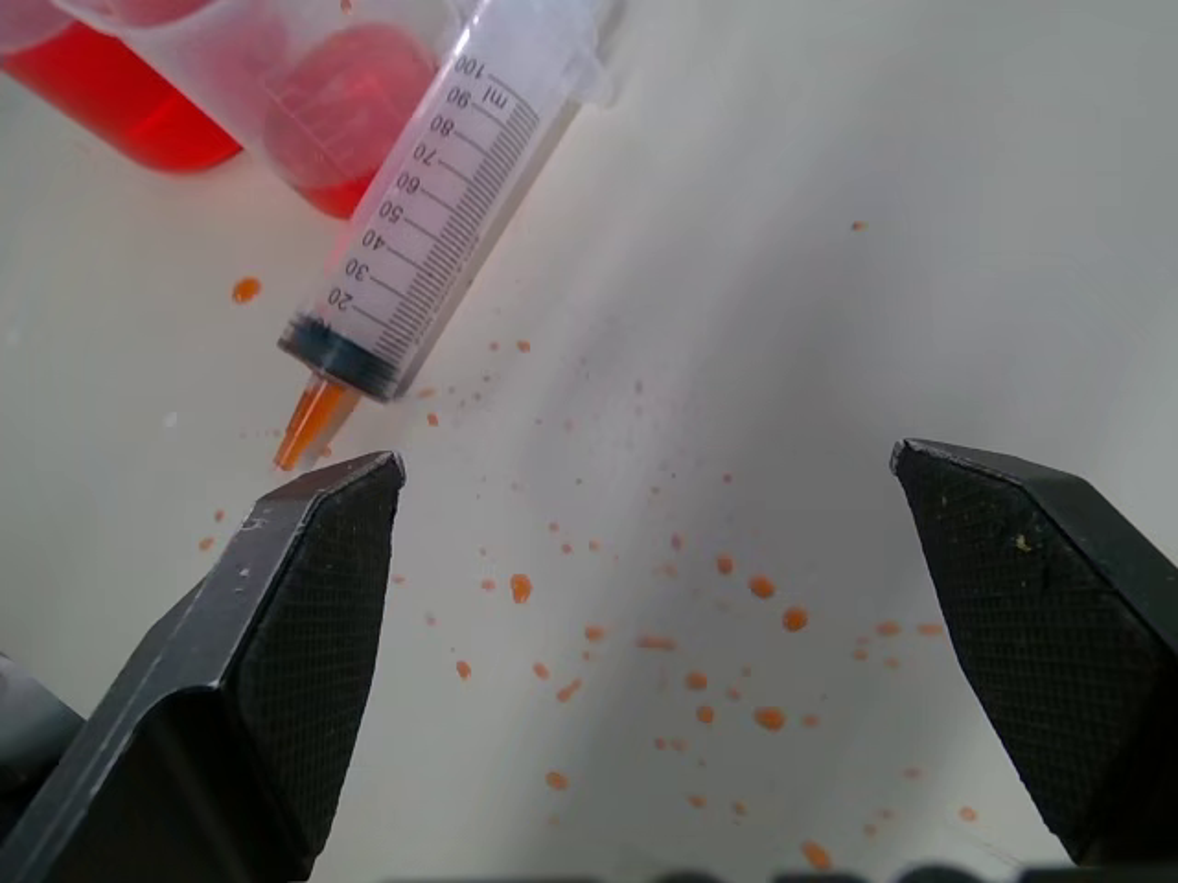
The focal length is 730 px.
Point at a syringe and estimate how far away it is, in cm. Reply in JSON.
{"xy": [521, 59], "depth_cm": 22.1}
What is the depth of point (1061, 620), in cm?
6.9
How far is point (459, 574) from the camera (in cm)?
20.1
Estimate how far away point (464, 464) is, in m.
0.208
